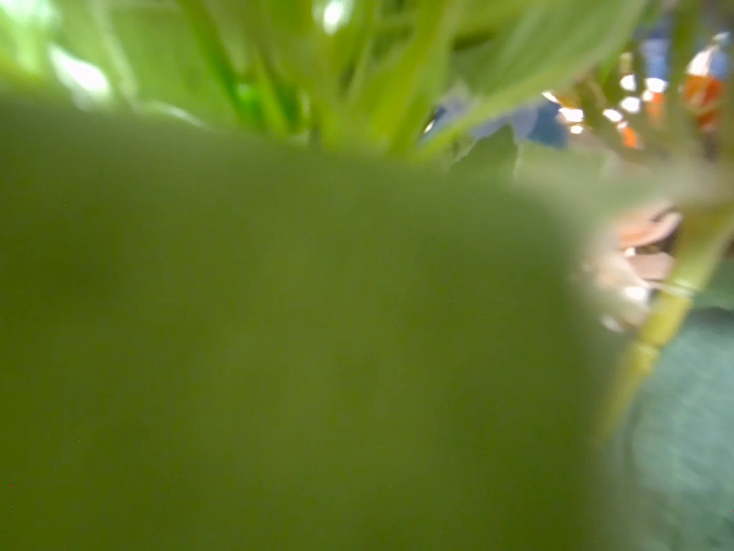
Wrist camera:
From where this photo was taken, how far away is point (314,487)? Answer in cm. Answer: 7.0 cm
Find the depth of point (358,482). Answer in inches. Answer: 2.3 in
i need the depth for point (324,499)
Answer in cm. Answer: 6.9 cm
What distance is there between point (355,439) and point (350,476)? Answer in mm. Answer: 23 mm
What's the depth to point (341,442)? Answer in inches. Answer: 2.3 in
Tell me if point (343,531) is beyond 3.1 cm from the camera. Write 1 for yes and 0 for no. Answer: 1
